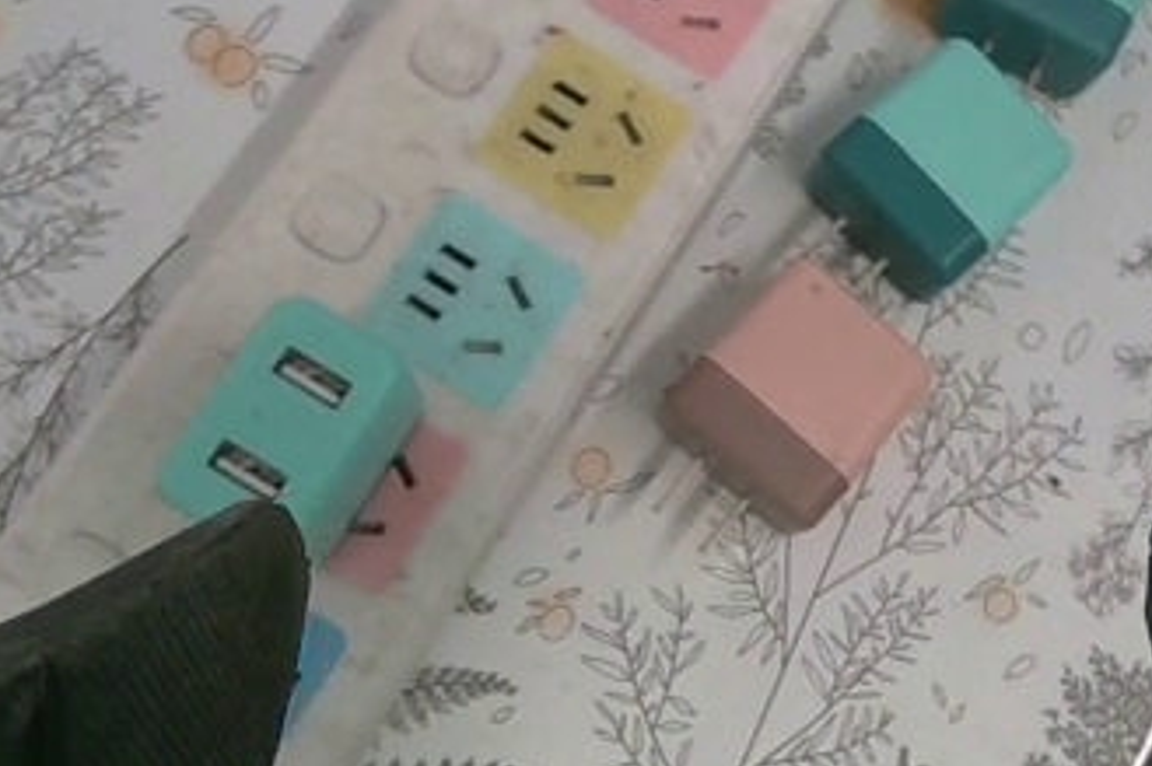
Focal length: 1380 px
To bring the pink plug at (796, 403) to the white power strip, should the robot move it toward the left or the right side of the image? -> Left
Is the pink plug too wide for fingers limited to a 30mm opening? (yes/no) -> Yes
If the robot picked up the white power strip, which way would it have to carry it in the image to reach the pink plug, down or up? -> Down
